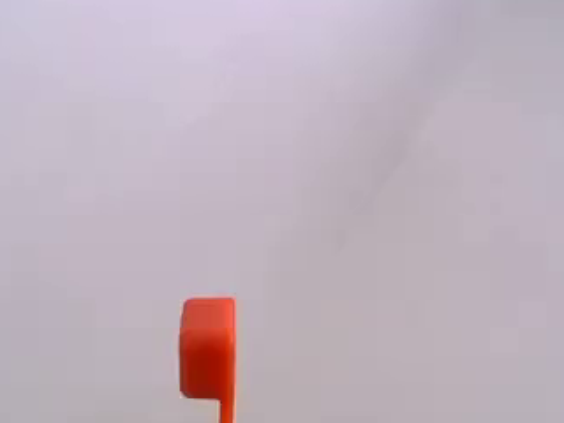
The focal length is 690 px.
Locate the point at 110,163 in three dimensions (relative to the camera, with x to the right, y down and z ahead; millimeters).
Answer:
(-127, -35, 505)

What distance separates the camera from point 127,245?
583mm

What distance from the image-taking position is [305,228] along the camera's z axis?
33.77 inches

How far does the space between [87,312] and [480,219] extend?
540mm

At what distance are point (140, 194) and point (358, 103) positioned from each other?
0.310m

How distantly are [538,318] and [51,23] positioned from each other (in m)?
0.696

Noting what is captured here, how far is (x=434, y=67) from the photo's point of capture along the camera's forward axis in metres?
0.880

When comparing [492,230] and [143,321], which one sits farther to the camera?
[492,230]

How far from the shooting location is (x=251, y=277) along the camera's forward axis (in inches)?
32.04

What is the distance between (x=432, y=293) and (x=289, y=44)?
450mm

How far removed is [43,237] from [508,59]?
0.662 metres

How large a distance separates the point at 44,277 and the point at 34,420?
181 millimetres

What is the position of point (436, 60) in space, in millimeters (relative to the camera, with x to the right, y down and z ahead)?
(185, -181, 875)

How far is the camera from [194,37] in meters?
0.508

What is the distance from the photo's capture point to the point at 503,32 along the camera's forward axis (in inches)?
36.47

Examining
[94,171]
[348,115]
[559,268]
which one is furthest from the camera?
[559,268]

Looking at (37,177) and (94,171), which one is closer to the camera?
(37,177)

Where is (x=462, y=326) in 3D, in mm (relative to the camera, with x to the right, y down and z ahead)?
(234, 152, 909)

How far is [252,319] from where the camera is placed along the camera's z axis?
0.892m

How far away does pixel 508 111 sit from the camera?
912mm

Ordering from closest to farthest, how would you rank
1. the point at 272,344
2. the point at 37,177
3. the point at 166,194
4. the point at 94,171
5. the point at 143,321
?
the point at 37,177, the point at 94,171, the point at 166,194, the point at 143,321, the point at 272,344

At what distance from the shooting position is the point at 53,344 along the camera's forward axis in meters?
0.574

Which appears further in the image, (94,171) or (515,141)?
(515,141)
